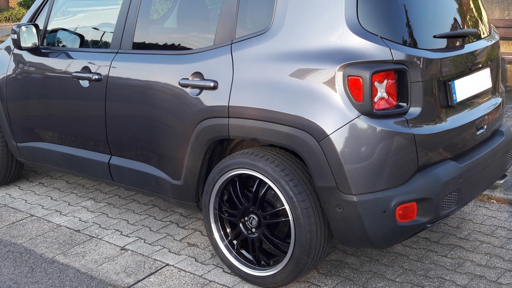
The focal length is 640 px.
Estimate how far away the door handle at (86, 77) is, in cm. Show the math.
Edge pixels: (71, 74), (102, 77)
Physical size: about 17.8 cm
Size in pixels = sqrt((102 - 71)^2 + (77 - 74)^2) = 31 px
Depth = focal length * physical size / size in pixels = 640 * 17.8 / 31 = 367.5 cm
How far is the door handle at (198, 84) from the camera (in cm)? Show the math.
Edge pixels: (178, 83), (218, 85)
Physical size: about 19.4 cm
Size in pixels = sqrt((218 - 178)^2 + (85 - 83)^2) = 40 px
Depth = focal length * physical size / size in pixels = 640 * 19.4 / 40 = 310.4 cm
